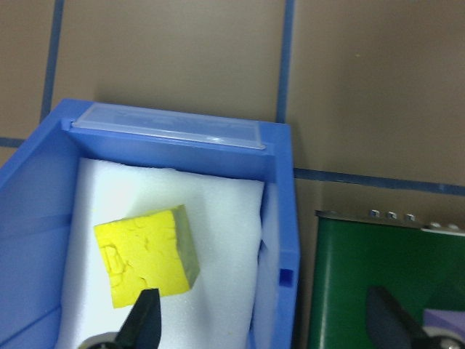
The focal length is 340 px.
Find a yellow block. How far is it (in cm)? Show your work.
Pixel: (148, 256)
Endpoints: (104, 267), (193, 246)
Size in the image = √((193 - 104)² + (267 - 246)²) = 91 px
Actual size ≈ 7.2 cm
Depth = focal length × actual size / size in the image = 340 × 7.2 / 91 = 26.9 cm
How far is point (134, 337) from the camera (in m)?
0.108
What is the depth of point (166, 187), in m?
0.307
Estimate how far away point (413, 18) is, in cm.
34.1
